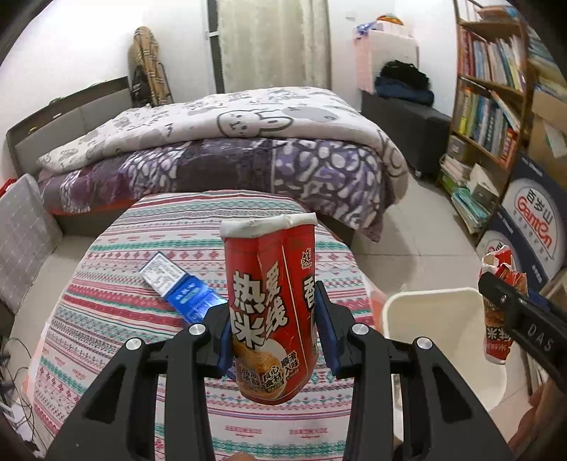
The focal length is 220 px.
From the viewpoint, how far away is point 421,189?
0.993 meters

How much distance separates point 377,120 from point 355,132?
57.78 inches

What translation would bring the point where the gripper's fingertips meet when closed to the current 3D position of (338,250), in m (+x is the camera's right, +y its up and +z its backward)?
(0.106, 0.008, -0.242)

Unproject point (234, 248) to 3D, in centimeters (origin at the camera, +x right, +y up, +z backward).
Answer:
(-1.5, -0.4, -7.2)

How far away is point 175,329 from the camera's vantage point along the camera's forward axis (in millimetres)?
267

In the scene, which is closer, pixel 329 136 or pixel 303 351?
pixel 303 351

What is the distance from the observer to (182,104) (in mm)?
1468

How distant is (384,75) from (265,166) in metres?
1.625

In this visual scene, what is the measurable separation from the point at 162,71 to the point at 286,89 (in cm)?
188.2

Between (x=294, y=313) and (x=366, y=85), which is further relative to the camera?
(x=366, y=85)

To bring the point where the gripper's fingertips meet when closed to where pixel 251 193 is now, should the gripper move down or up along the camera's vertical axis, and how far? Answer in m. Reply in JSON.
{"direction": "up", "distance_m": 0.134}

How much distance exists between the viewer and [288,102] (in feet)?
2.875

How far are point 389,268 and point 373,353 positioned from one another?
679 millimetres

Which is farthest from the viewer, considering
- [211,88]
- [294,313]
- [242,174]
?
[211,88]

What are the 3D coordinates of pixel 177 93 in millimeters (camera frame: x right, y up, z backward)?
(-1301, 1814, -2143)

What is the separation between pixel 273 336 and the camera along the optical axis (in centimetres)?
8.1

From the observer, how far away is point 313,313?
10.0cm

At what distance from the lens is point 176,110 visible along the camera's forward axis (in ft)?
4.053

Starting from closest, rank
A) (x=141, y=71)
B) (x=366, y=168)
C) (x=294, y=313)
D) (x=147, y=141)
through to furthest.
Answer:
1. (x=294, y=313)
2. (x=366, y=168)
3. (x=147, y=141)
4. (x=141, y=71)

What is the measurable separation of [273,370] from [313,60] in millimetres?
2546

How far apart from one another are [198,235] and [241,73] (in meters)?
2.407

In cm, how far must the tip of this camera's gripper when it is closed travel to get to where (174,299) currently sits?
20.2

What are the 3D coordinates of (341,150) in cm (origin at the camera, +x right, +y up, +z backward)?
(15.1, 20.6, -48.5)

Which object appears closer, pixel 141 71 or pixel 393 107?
pixel 393 107

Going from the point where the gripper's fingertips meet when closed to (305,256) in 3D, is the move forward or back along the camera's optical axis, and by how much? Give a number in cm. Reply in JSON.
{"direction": "back", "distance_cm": 3.1}

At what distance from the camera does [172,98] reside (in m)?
2.181

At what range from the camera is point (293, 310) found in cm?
9.0
